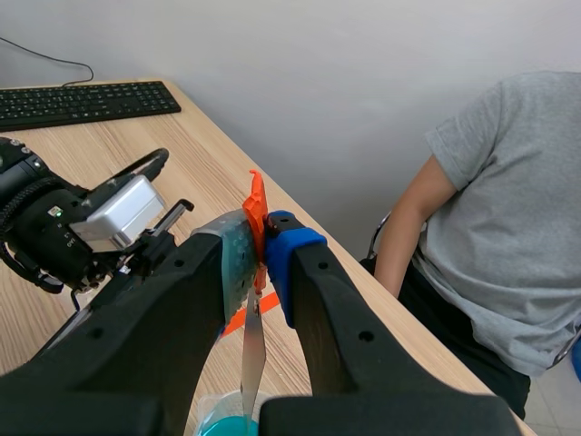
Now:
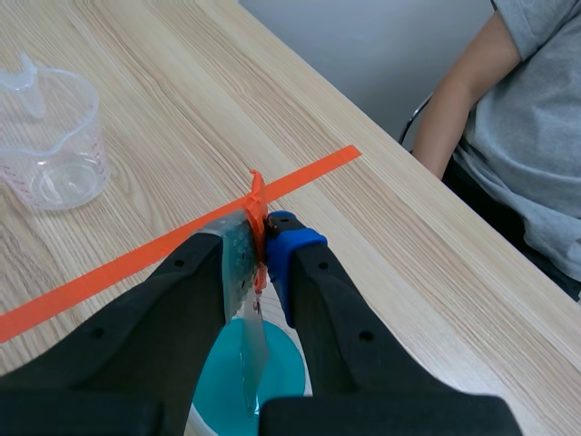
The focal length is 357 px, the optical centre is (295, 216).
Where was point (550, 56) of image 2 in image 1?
[476, 192]
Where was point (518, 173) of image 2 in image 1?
[462, 281]
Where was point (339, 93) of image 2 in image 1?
[312, 223]
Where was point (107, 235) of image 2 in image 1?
hidden
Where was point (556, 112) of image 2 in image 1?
[485, 234]
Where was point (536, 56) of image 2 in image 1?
[468, 189]
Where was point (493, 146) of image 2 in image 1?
[441, 258]
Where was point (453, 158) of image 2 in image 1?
[412, 264]
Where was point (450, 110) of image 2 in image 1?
[405, 227]
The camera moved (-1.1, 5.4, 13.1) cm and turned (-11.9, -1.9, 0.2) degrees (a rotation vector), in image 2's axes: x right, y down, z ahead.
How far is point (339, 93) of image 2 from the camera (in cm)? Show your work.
Same point in image 1: (312, 223)
Lens distortion: small
Without the rotation = (312, 223) rotated by (11.9, 1.9, -0.2) degrees = (324, 148)
Disparity in y = 148 - 93 = 55 px
Pixels from centre = 148 - 216 = -68 px
Depth = (focal length * move down - pixels from centre * move ahead) / disparity = (357 * 5.4 - (-68) * 13.1) / 55 = (1927.8 - (-890.8)) / 55 = 2818.6 / 55 = 51.2 cm
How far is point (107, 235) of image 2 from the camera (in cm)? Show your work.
Same point in image 1: hidden, so can't triangulate
Estimated depth: about 30.6 cm
